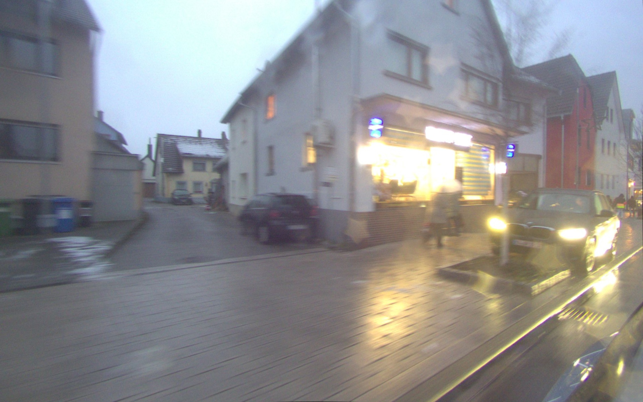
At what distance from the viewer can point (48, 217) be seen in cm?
1033

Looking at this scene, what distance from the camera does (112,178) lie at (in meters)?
14.2

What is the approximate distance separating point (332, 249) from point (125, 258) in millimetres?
4808

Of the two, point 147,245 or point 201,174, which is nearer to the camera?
point 147,245

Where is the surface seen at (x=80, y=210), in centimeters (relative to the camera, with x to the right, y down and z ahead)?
(-858, 47, 1203)

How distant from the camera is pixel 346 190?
9.32 meters

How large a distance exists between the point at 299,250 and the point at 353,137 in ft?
10.4

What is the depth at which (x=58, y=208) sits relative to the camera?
10.4 meters

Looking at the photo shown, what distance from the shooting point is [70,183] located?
11975mm

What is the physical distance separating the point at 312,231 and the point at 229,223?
22.5ft

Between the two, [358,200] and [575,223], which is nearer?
[575,223]

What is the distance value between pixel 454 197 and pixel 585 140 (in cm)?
1899

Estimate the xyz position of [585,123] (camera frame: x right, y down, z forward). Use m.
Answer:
(18.47, -4.88, 22.87)

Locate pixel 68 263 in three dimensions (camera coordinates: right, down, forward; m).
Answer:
(-4.71, 1.20, 6.29)

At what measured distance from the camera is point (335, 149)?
1000cm

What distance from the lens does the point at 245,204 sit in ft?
37.1

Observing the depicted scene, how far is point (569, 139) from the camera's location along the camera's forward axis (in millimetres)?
20968

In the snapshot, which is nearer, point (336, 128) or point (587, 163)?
point (336, 128)

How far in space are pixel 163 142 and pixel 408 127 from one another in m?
35.8

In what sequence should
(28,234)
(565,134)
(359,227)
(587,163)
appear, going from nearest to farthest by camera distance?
1. (359,227)
2. (28,234)
3. (565,134)
4. (587,163)

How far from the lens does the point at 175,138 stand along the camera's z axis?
132ft

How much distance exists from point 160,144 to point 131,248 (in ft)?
111

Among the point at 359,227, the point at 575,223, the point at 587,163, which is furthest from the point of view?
the point at 587,163
